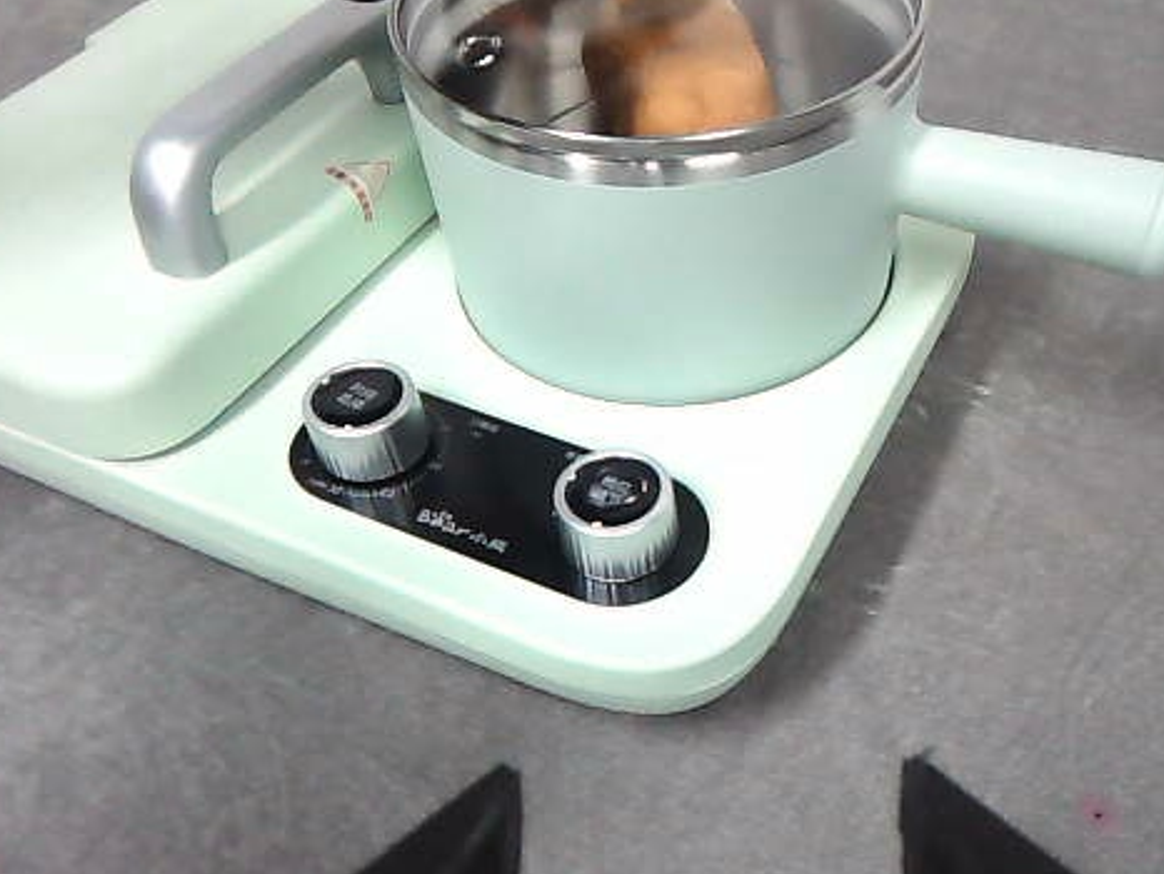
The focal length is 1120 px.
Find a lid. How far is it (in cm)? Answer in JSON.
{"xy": [638, 73], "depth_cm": 33.4}
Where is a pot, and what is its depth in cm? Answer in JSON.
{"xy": [698, 265], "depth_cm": 31.5}
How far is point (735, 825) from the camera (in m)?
0.32
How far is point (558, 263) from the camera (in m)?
0.32
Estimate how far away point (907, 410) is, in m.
0.43
